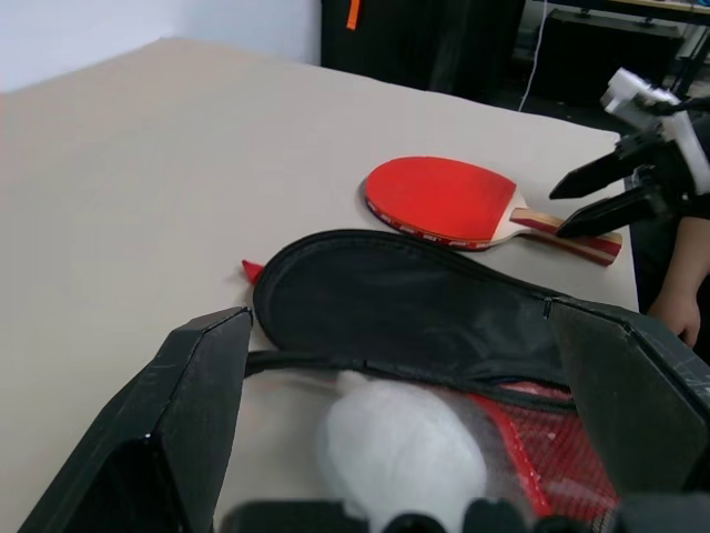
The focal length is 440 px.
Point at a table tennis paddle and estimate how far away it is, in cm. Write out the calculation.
Location: (449, 202)
Opposite edges: (365, 181), (620, 245)
Span in pixels = sqrt((620 - 365)^2 + (245 - 181)^2) = 263 px
Physical span ≈ 21.8 cm
Distance = focal length * physical span / span in pixels = 440 * 21.8 / 263 = 36.5 cm
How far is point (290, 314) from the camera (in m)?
0.278
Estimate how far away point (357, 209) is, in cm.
39.7
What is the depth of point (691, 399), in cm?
6.2
